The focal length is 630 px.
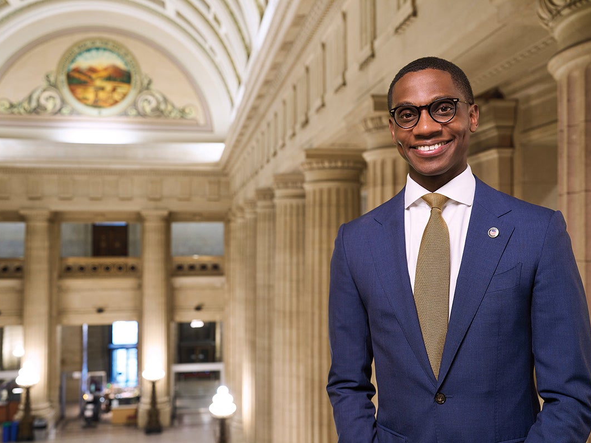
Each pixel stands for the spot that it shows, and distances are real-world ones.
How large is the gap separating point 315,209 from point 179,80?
14.6 m

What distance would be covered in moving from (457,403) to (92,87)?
73.0 feet

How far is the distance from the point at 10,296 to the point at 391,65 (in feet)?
63.2

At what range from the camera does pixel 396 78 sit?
1886 millimetres

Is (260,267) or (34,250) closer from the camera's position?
(260,267)

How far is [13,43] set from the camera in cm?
2062

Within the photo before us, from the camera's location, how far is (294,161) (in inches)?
412

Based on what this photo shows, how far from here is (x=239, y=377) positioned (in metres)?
19.7

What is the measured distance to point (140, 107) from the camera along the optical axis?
22.4m

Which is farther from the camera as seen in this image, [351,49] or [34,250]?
[34,250]

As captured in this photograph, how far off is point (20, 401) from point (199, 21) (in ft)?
45.7

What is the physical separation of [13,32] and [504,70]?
1905 centimetres

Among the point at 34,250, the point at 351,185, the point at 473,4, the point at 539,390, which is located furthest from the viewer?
the point at 34,250

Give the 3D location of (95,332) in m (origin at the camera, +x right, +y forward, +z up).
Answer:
(-8.35, 26.31, -4.64)

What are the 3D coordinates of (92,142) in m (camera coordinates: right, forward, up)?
(-7.08, 22.01, 2.78)

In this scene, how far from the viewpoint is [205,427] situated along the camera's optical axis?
20651mm

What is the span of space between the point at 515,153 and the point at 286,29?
3989 mm

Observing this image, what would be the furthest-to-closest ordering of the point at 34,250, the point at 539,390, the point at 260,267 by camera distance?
the point at 34,250 > the point at 260,267 > the point at 539,390

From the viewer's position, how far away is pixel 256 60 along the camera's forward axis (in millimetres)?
11531

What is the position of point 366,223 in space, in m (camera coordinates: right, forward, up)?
(0.23, 2.00, -0.01)

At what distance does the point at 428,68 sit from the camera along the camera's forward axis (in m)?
1.80

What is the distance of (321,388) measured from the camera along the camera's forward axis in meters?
9.69
